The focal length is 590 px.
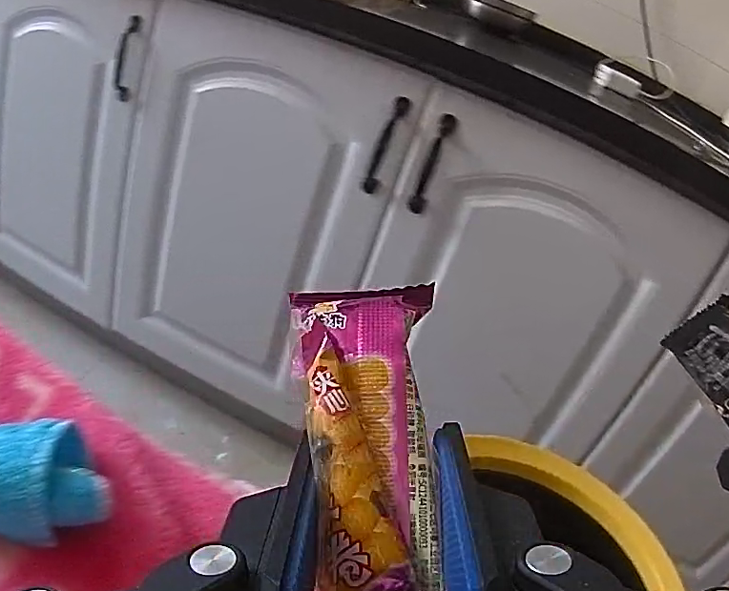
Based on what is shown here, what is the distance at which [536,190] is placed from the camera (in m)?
0.642

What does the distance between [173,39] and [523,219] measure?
20.02 inches

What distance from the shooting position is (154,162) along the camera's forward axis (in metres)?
0.800

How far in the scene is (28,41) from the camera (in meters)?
0.778

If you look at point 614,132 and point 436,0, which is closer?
point 614,132

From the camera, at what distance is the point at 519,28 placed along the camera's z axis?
0.939m

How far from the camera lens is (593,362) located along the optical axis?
71.2 cm

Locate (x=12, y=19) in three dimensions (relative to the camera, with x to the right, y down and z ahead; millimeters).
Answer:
(-583, -462, 770)

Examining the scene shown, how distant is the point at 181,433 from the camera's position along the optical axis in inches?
38.22

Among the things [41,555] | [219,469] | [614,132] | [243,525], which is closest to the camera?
[243,525]

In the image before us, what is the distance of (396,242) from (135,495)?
20.94 inches

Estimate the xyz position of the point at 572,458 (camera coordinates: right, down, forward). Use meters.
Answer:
(0.298, 0.234, 0.786)

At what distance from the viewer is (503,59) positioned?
58.9cm

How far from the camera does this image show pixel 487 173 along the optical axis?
25.73 inches

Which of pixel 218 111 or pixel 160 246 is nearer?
pixel 218 111

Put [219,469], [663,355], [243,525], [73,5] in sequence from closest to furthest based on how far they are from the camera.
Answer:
[243,525]
[663,355]
[73,5]
[219,469]

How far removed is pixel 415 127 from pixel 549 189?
0.552ft

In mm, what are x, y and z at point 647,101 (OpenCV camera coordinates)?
(456, -317, 837)

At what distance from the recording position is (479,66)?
23.27 inches

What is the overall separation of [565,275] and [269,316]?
0.421 meters

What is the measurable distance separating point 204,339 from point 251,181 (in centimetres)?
29.2

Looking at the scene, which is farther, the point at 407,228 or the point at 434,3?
the point at 434,3

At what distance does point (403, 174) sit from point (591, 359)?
1.092 ft
